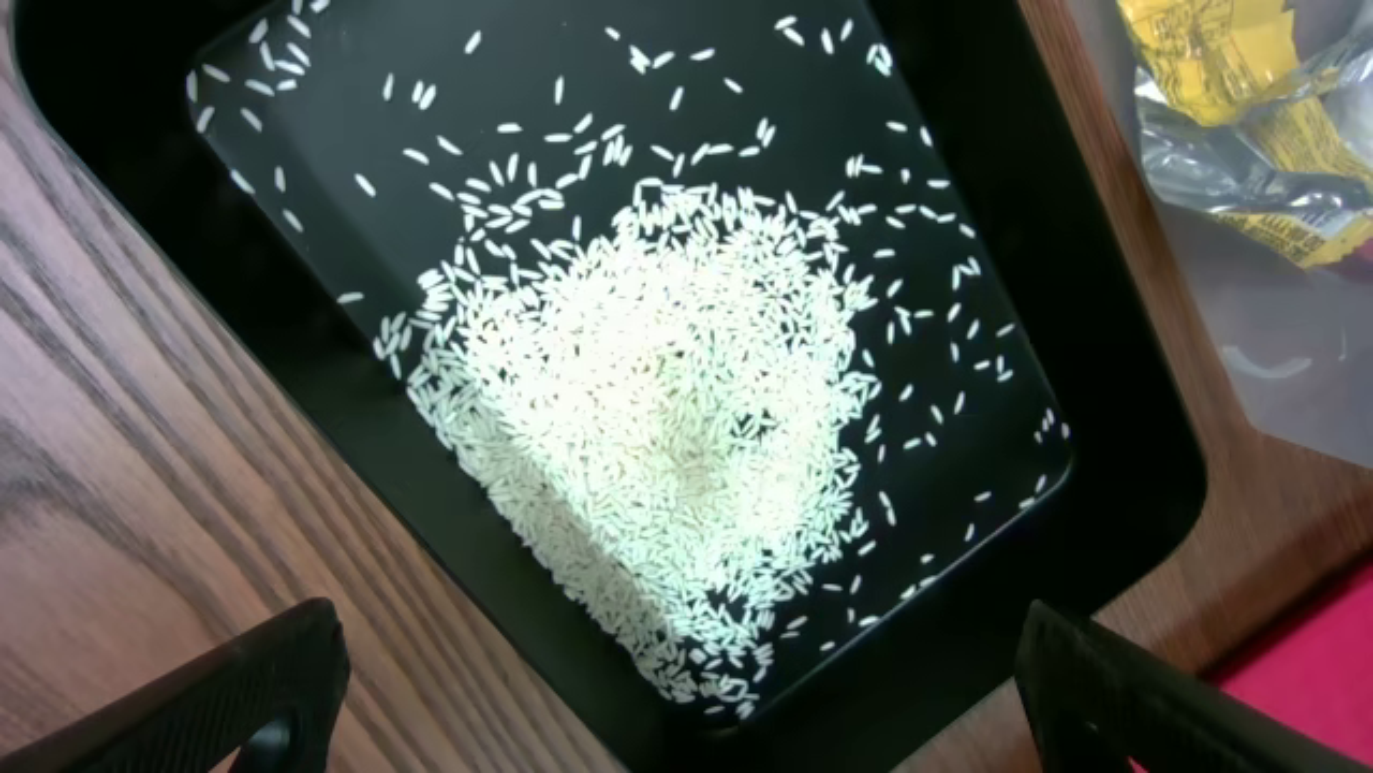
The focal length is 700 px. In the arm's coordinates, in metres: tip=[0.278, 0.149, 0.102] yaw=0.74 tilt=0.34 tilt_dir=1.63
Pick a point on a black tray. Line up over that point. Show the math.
Black tray: at (101, 65)
Where the gripper would land: (601, 435)
Offset right in the image ≈ -0.102 m
Offset up in the image ≈ 0.088 m
Image right, in the arm's axes = (cos(yaw), sin(yaw)) = (cos(0.74), sin(0.74)) = (0.738, 0.674)
Image up, in the arm's axes = (-sin(yaw), cos(yaw)) = (-0.674, 0.738)
Move = offset right × image right + offset up × image up = -0.102 × (0.738, 0.674) + 0.088 × (-0.674, 0.738) = (-0.135, -0.004) m
New position = tip + move = (0.278, 0.149) + (-0.135, -0.004) = (0.143, 0.145) m
Distance to move = √((-0.135)² + (-0.004)²) = 0.135 m
Lined up already (within 0.02 m)? 0.135 ≥ 0.02, so no
